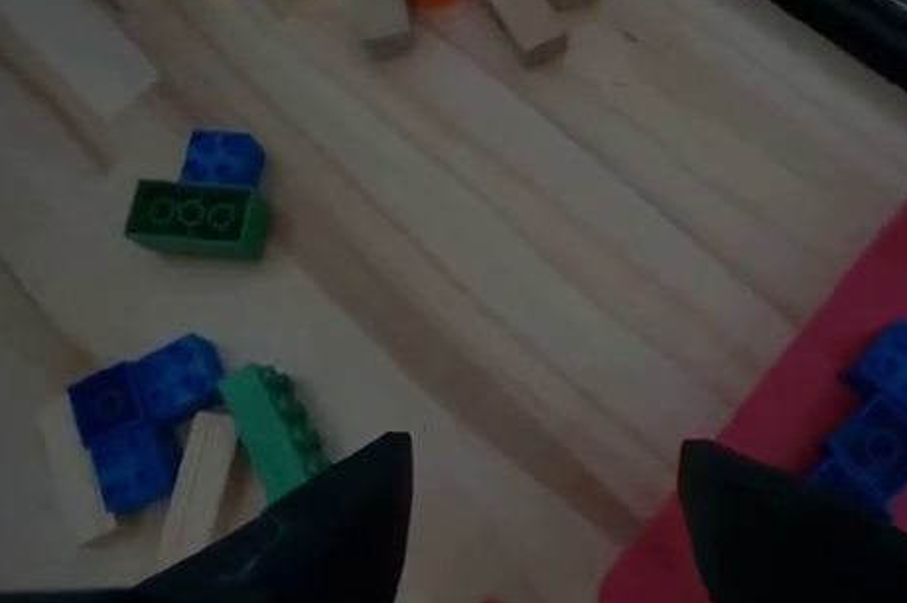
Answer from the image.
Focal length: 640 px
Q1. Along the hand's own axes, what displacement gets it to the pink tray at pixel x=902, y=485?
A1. Right by 15.1 centimetres; down by 8.4 centimetres; forward by 12.2 centimetres

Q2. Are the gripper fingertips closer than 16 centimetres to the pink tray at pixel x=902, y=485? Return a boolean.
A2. False

